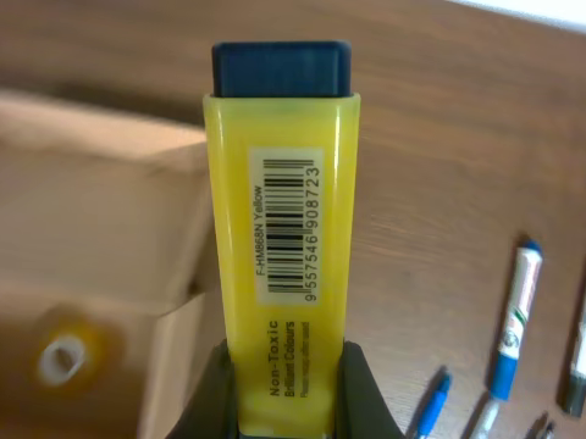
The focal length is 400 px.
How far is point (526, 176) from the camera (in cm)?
36.2
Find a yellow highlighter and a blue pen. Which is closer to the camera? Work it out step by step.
Yellow highlighter: at (281, 109), depth ≈ 6.0 cm
Blue pen: at (430, 415), depth ≈ 34.5 cm
Compare the depths: 6.0 < 34.5
Closer: yellow highlighter
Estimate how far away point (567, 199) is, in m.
0.36
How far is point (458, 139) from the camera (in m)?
0.36
